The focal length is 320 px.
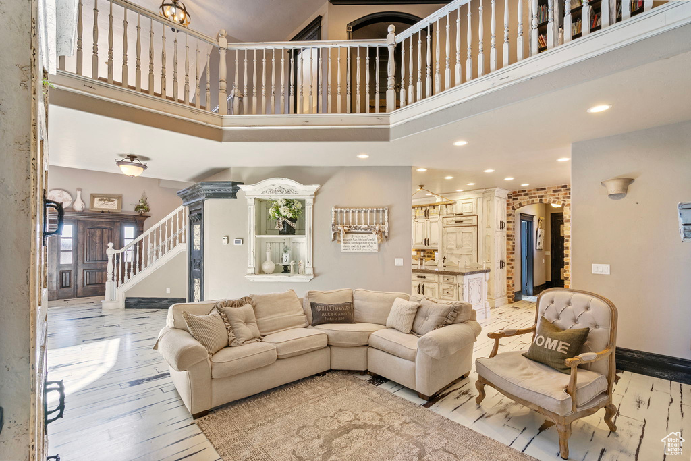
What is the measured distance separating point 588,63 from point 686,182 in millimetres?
1960

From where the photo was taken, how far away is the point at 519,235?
7.64 m

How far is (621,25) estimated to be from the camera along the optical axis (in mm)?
2164

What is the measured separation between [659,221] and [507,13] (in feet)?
8.49

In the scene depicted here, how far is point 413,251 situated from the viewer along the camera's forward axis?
8312 millimetres

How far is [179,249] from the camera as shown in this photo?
22.4 ft

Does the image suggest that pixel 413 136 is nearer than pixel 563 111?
No

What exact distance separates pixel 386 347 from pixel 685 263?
3.04m

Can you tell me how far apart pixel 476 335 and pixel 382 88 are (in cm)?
372

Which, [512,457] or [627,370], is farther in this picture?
[627,370]

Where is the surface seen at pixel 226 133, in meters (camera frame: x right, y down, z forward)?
(-1.36, -1.11, 3.71)

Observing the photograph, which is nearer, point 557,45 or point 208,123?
point 557,45

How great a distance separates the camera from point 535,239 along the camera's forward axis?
8.56 metres

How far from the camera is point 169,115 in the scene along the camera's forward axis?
327 cm

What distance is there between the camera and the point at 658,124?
3238mm

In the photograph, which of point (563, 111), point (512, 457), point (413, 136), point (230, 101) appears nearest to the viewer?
point (512, 457)

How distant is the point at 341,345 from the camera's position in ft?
11.2

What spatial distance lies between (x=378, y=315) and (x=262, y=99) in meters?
2.86

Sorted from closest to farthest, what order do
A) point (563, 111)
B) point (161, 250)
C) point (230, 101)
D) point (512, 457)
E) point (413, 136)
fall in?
point (512, 457)
point (563, 111)
point (413, 136)
point (230, 101)
point (161, 250)

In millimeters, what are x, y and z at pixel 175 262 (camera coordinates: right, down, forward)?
(-3628, 692, 6930)

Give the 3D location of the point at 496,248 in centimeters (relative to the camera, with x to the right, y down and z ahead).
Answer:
(316, 37, 679)

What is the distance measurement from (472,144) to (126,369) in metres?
4.66

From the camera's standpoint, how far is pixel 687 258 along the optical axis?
3.17 meters
